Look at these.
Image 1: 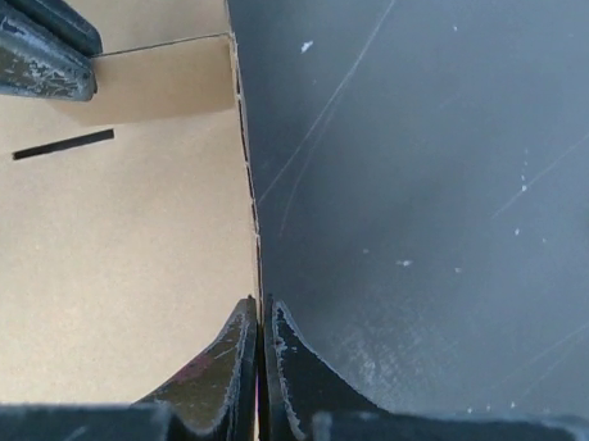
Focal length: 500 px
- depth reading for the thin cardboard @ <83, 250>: 0.233 m
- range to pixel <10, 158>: 0.234 m
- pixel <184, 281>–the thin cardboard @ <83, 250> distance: 0.050 m
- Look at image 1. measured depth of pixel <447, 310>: 0.241 m
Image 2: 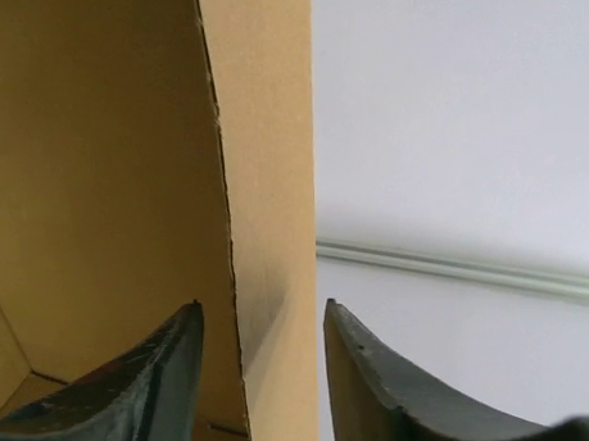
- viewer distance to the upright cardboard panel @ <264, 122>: 0.115 m
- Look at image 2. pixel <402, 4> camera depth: 0.532 m
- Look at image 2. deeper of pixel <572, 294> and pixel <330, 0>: pixel <572, 294>
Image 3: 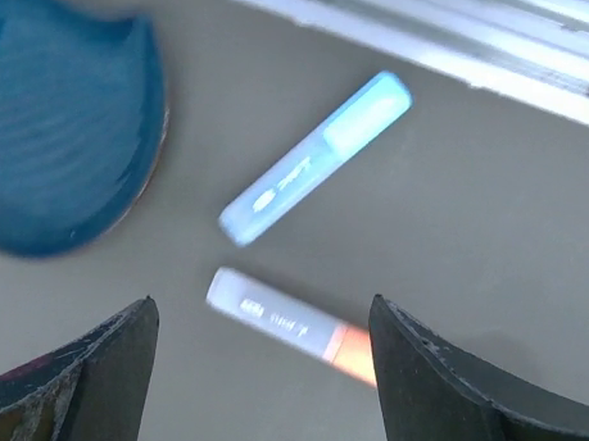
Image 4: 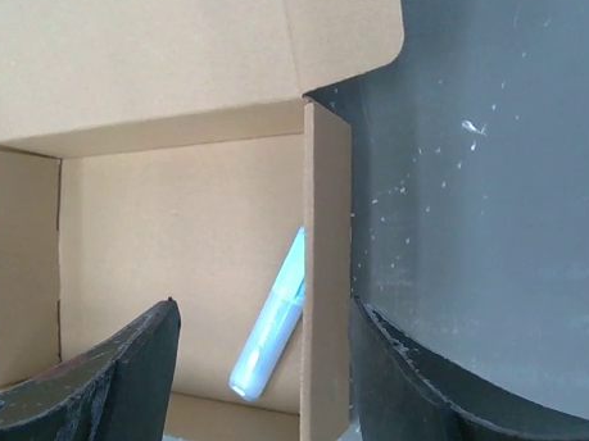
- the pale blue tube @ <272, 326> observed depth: 0.301 m
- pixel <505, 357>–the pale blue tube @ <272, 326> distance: 0.129 m
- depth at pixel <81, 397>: 0.076 m
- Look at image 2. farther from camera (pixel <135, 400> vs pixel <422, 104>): pixel <422, 104>
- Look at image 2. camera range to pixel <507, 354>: 0.702 m
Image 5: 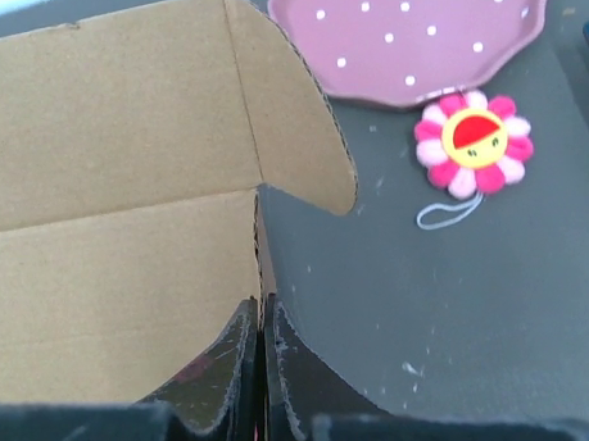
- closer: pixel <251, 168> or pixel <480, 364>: pixel <251, 168>
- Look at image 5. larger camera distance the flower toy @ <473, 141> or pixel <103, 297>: the flower toy @ <473, 141>
